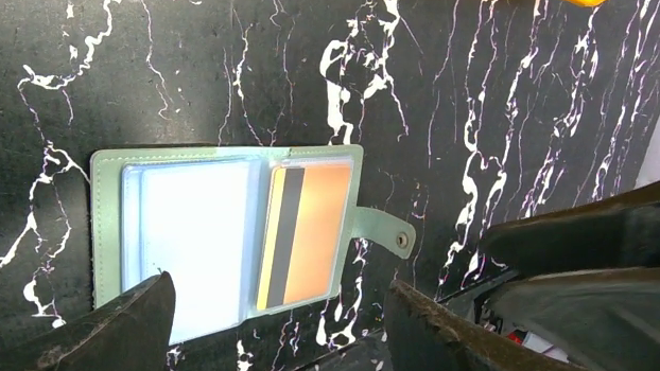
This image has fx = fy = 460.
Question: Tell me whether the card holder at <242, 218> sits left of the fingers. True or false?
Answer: True.

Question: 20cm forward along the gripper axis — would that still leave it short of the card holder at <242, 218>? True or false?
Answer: False.

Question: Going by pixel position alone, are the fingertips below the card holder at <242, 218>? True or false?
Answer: True.

